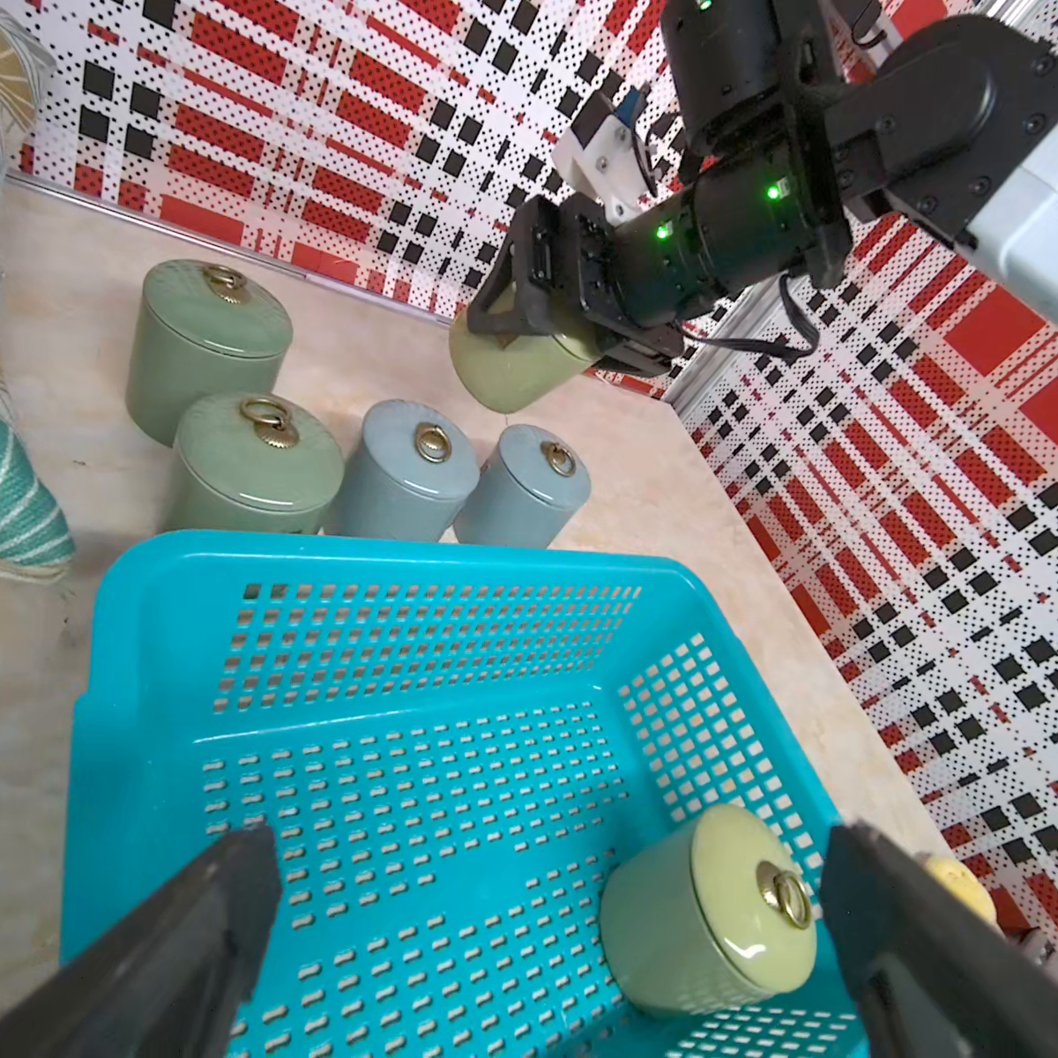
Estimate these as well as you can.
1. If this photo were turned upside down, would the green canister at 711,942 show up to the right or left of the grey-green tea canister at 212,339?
left
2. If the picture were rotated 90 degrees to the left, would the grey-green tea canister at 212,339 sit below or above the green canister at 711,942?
below
